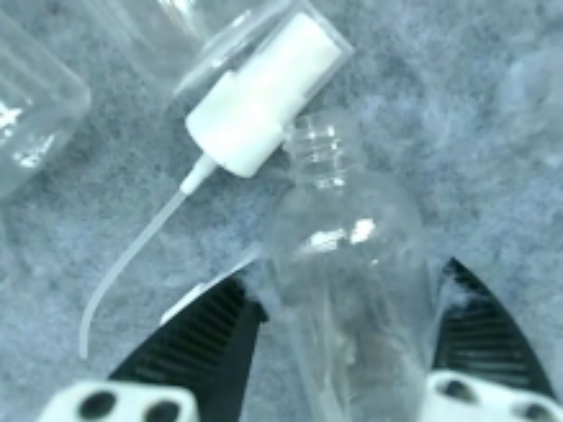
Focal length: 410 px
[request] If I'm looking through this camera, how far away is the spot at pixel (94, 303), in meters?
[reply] Roughly 0.147 m
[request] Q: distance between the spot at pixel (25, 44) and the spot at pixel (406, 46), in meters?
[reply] Roughly 0.099 m
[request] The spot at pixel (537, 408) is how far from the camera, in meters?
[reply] Roughly 0.069 m
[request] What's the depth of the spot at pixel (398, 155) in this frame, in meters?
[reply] Roughly 0.114 m
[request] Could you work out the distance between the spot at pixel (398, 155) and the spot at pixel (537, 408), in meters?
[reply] Roughly 0.067 m
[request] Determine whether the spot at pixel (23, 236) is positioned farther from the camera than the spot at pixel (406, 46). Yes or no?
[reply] Yes
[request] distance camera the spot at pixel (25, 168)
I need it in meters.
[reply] Roughly 0.125 m
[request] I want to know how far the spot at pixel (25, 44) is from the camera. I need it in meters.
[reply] Roughly 0.108 m
